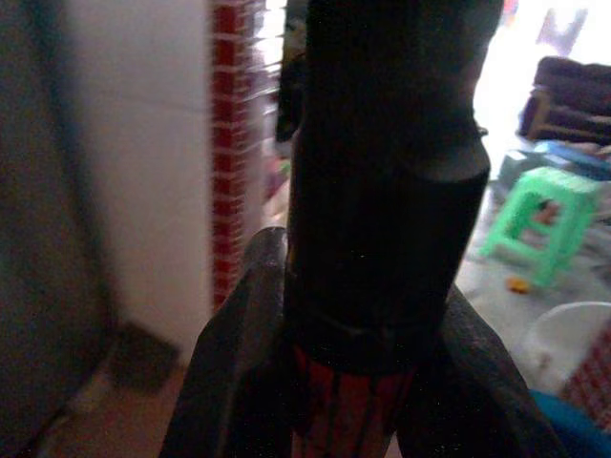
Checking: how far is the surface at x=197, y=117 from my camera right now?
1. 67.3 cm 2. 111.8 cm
1.
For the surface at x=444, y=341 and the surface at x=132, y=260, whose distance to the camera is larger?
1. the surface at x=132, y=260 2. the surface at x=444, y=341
1.
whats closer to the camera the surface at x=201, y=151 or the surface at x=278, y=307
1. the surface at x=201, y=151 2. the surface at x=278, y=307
2.
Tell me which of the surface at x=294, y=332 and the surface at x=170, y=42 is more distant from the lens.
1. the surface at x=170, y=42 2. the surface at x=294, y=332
1.
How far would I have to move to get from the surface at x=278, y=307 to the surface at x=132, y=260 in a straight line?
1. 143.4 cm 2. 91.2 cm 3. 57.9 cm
2.
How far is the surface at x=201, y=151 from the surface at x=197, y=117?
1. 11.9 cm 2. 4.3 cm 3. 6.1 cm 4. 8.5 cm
3.
